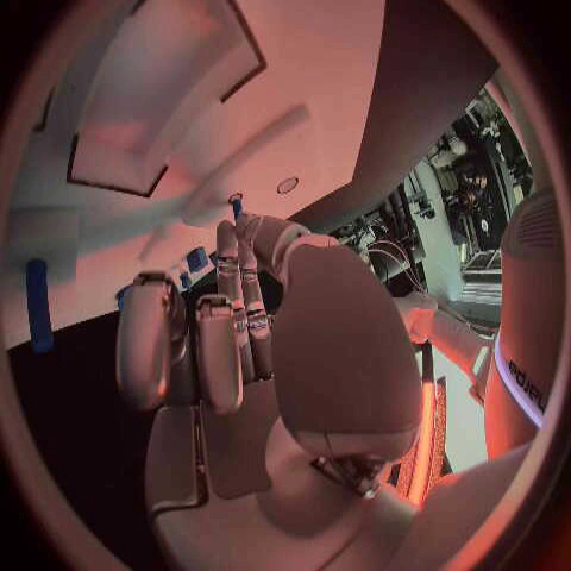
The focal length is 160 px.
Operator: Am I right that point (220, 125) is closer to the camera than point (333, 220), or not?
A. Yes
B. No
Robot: A.
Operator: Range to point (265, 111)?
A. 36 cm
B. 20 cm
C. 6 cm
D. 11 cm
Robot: C.
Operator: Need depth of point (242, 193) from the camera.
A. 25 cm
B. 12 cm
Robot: B.
